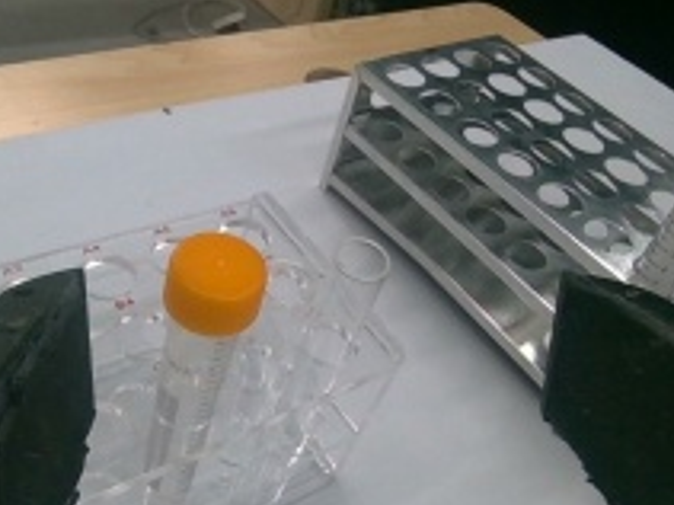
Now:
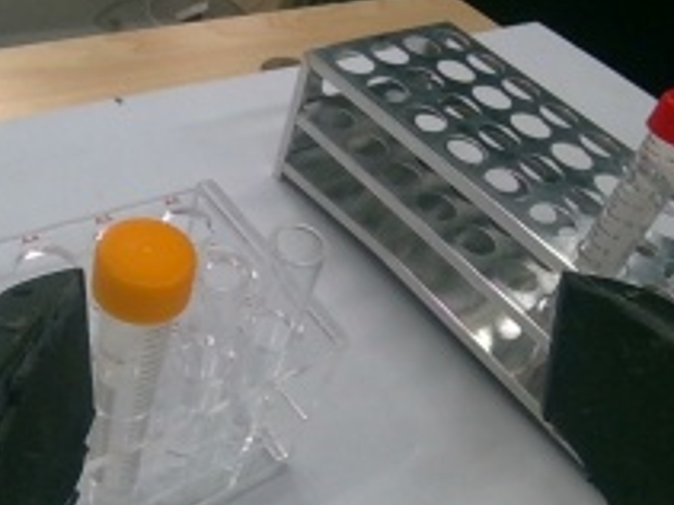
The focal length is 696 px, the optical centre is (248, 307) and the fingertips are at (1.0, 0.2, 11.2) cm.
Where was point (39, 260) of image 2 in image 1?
[98, 269]
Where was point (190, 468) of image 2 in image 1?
[241, 477]
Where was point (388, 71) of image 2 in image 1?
[438, 84]
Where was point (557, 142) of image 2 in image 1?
[611, 157]
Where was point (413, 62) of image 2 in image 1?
[463, 75]
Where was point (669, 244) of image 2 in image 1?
out of view
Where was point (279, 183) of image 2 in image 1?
[325, 195]
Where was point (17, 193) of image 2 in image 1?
[70, 201]
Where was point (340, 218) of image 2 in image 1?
[387, 231]
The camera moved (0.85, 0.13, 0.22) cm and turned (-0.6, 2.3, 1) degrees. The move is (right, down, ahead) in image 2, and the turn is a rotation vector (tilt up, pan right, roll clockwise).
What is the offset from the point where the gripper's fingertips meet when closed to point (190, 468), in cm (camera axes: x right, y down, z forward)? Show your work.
Same point in image 1: (241, 477)
Lens distortion: small
With the camera's turn undone = (241, 477) rotated by (0.6, -2.3, -1) degrees = (216, 470)
Shift in x = 216 - 190 = 26 px
Pixels from centre = 216 - 248 = -32 px
Depth = (focal length * move right - pixels from centre * move ahead) / shift = (696 * 0.85 - (-32) * 0.22) / 26 = (591.6 - (-7.04)) / 26 = 598.64 / 26 = 23.0 cm
Right of the camera = (x - centre x) * depth / focal length = (190 - 248) * 23.0 / 696 = -1.9 cm
Down from the camera = (y - centre y) * depth / focal length = (468 - 307) * 23.0 / 696 = 5.3 cm
Offset = (right, down, depth) - fingertips = (-1.9, 5.3, 23.0) - (1.0, 0.2, 11.2) = (-2.9, 5.1, 11.8) cm
Between the fingers? no
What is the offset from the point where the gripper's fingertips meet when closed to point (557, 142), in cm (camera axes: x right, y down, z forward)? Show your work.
Same point in image 1: (611, 157)
Lens distortion: small
With the camera's turn undone = (611, 157) rotated by (0.6, -2.3, -1) degrees = (574, 146)
Shift in x = 574 - 557 = 17 px
Pixels from centre = 574 - 248 = 326 px
Depth = (focal length * move right - pixels from centre * move ahead) / shift = (696 * 0.85 - 326 * 0.22) / 17 = (591.6 - 71.72) / 17 = 519.88 / 17 = 30.6 cm
Right of the camera = (x - centre x) * depth / focal length = (557 - 248) * 30.6 / 696 = 13.6 cm
Down from the camera = (y - centre y) * depth / focal length = (142 - 307) * 30.6 / 696 = -7.3 cm
Offset = (right, down, depth) - fingertips = (13.6, -7.3, 30.6) - (1.0, 0.2, 11.2) = (12.6, -7.5, 19.4) cm
Between the fingers? no
